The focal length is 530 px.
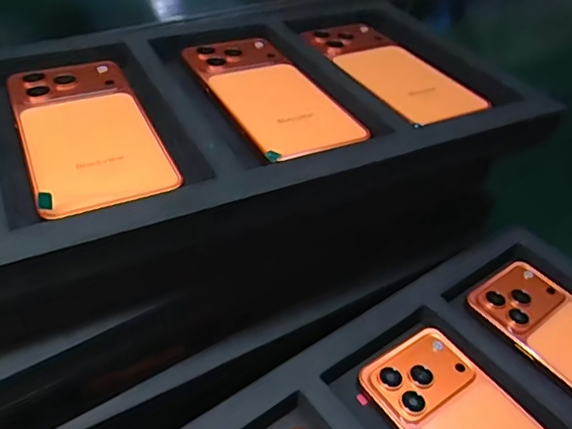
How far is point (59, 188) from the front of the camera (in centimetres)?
27.9

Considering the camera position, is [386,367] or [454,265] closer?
[386,367]

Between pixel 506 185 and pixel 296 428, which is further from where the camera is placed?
pixel 506 185

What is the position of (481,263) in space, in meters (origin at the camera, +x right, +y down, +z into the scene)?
(0.155, 0.038, 0.415)

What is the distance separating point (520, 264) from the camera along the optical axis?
1.405ft

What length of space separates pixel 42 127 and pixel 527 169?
12.94 inches

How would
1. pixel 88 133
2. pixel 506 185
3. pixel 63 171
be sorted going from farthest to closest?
pixel 506 185 > pixel 88 133 > pixel 63 171

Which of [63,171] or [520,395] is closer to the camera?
[63,171]

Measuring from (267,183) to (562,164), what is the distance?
0.648 feet

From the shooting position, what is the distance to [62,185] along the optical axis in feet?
0.922

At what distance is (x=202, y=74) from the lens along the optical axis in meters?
0.381

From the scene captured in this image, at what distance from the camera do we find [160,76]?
0.357m

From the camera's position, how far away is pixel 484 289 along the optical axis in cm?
40.2

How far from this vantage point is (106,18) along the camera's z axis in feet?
4.574

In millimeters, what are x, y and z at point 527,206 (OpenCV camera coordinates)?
(190, -6, 413)

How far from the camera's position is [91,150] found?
30.5 cm

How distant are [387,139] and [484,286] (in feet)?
0.523

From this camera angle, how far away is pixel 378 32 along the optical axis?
451mm

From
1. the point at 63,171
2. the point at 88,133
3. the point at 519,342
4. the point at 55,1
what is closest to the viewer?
the point at 63,171

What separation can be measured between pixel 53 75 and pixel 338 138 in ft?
0.657

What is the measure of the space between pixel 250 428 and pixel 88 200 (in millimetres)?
160

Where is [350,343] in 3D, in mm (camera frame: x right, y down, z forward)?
(44, 88, 356)

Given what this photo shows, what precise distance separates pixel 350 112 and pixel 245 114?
71mm
